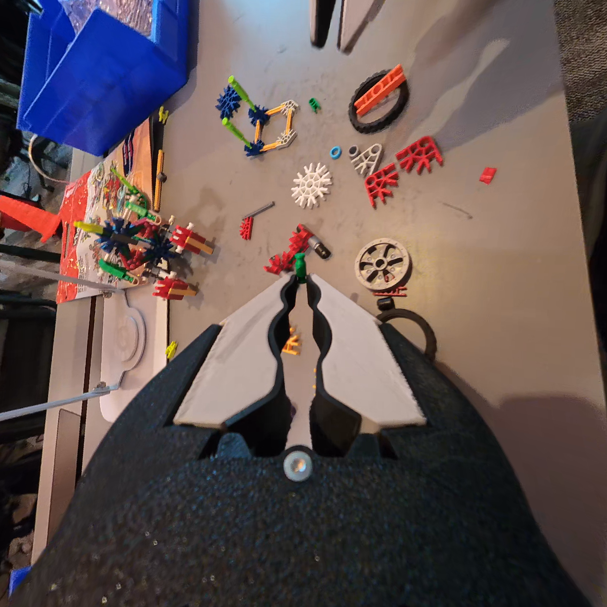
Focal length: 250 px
[request] How far does the grey table seen at [459, 296] lie from the point of view of this shot?
[reply] The camera is 16.1 cm from the grey table seen at [459, 296].
[request] Out of the spot at [533, 34] and the spot at [478, 472], which one is the farther away?
[reply] The spot at [533, 34] lies farther out.
[request] does the grey wheel hub seen at [382, 264] sit closer to the lens than the spot at [189, 174] does
Return a boolean.
[reply] true
[request] In three-dimensional space, how far apart are the grey table seen at [459, 296] and the spot at [189, 174]?
[reply] approx 33.4 cm
[request] Tell me the distance between the spot at [205, 158] and the grey wheel hub seen at [382, 264].
[reply] About 26.1 cm apart.
[request] which of the spot at [205, 158] and the spot at [500, 591] does the camera see from farther away
[reply] I'd go with the spot at [205, 158].
[request] Could you figure out which of the spot at [233, 46] and the spot at [283, 247] is farther away?
[reply] The spot at [233, 46] is the farther one.
[request] Estimate, in the real 3D scene, the distance from the spot at [500, 591] to the spot at [283, 247].
[reply] Around 22.6 cm.
